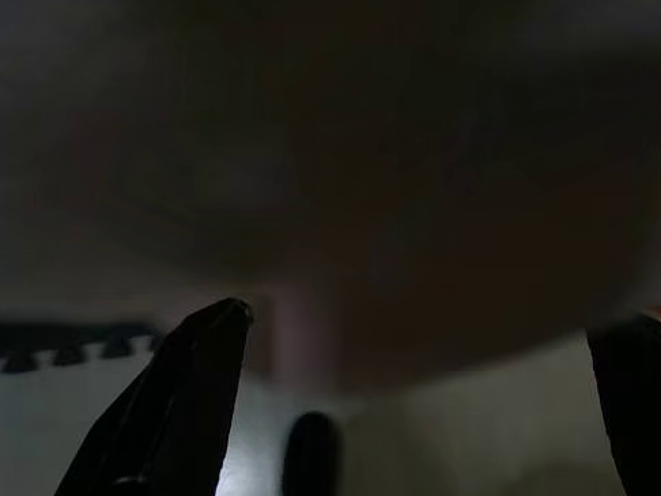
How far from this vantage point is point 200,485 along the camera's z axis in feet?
0.279

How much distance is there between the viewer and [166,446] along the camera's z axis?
75 millimetres

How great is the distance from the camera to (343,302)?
113 mm

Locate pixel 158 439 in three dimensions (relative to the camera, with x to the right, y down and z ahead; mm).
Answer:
(-23, 25, 74)

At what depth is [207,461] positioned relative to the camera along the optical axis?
8.8cm

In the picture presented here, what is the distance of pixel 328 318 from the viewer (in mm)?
115

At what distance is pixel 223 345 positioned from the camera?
9.8 cm

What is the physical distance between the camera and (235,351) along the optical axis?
105mm

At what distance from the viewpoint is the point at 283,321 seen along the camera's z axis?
118mm

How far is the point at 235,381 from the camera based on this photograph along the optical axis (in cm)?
10.7
